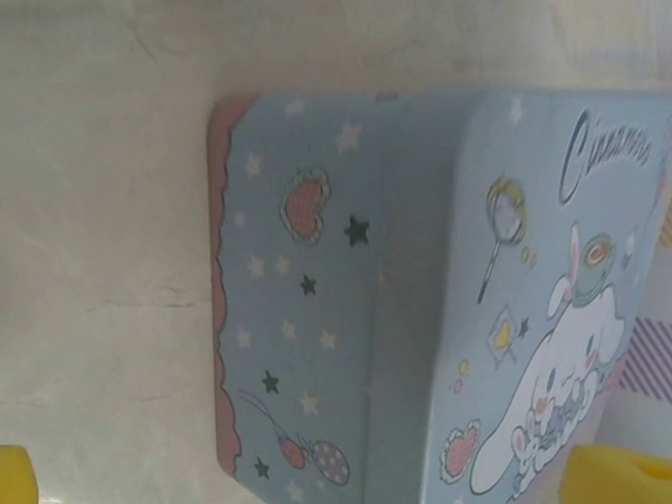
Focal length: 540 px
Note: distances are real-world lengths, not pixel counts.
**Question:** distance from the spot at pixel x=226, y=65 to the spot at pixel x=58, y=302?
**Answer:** They're about 7.5 cm apart.

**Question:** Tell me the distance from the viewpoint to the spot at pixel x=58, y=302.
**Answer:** Close to 12.1 cm.

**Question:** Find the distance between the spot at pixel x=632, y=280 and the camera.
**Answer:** About 22.2 cm.

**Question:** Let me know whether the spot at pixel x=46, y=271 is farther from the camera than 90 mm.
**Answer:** yes

